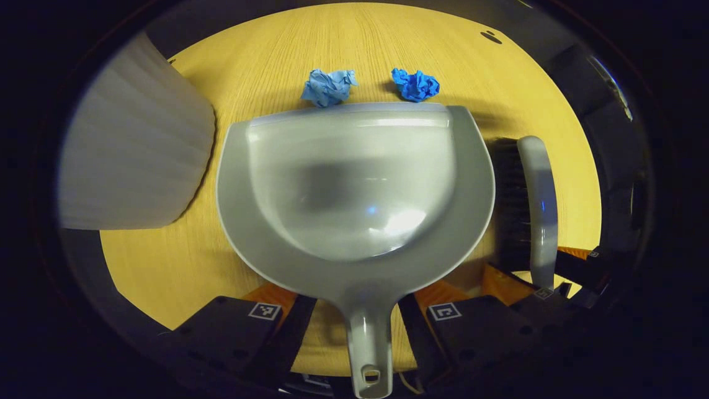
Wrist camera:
How far does the spot at pixel (472, 276) lie from the point of view of this shot (metres)?
about 0.163m
What is the Euclidean distance between the spot at pixel (472, 276) and the spot at pixel (352, 275) (metres)?
about 0.130m
Need depth of the spot at pixel (265, 309) from the camera. Give it in metres.
about 0.079m
Between the spot at pixel (426, 200) and the spot at pixel (352, 275), what's closest to the camera?
the spot at pixel (352, 275)
0.07m — is the spot at pixel (492, 158) closer than that to the camera?
no
Compare the depth of the spot at pixel (433, 96) and the spot at pixel (459, 120); which is closer to the camera?
the spot at pixel (459, 120)
